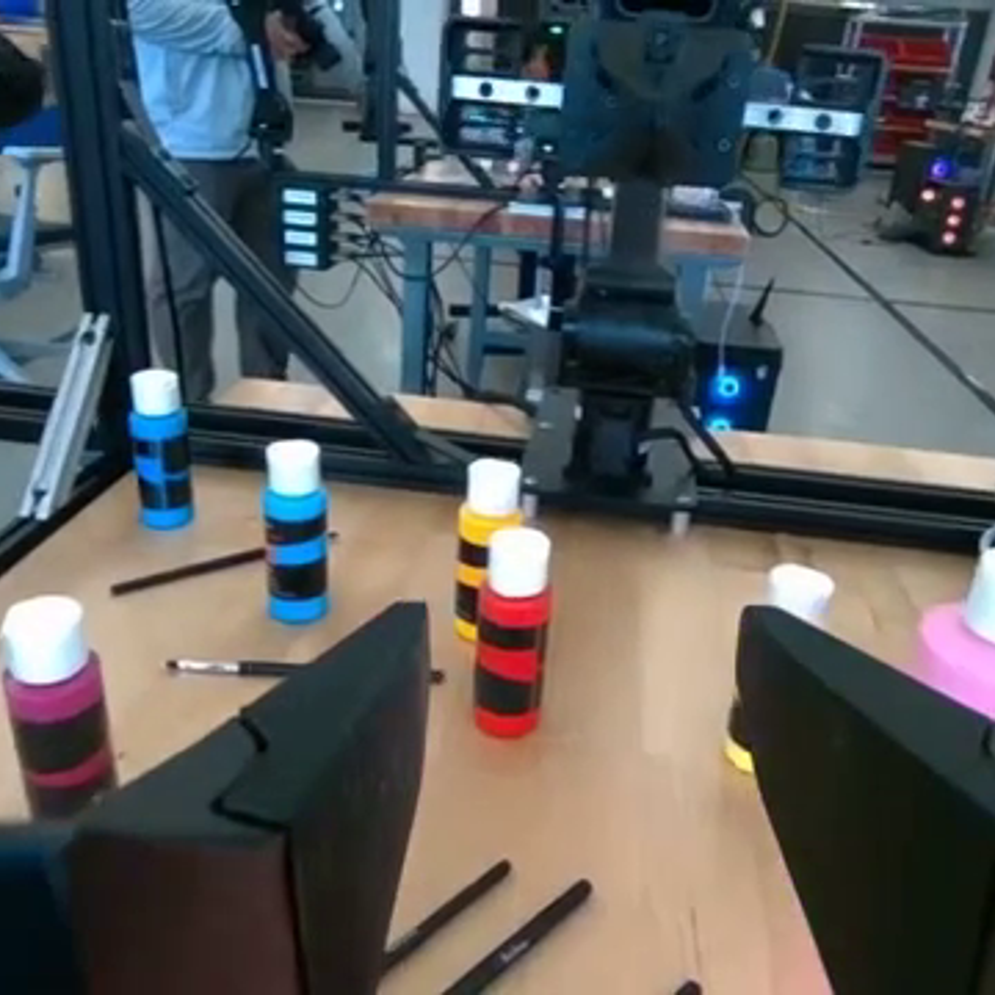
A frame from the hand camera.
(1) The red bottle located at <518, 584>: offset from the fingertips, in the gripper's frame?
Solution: Measured from the fingertips in the gripper's frame, the red bottle located at <518, 584> lies 7 millimetres left, 122 millimetres down and 261 millimetres forward.
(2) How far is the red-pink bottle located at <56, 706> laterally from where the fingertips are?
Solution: For the red-pink bottle located at <56, 706>: 177 millimetres left.
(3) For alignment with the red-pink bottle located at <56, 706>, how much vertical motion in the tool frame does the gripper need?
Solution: 133 millimetres down relative to the gripper axis.
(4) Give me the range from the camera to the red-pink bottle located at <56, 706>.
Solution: Around 327 millimetres.
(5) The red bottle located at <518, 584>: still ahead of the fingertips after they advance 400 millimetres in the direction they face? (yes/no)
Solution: No.
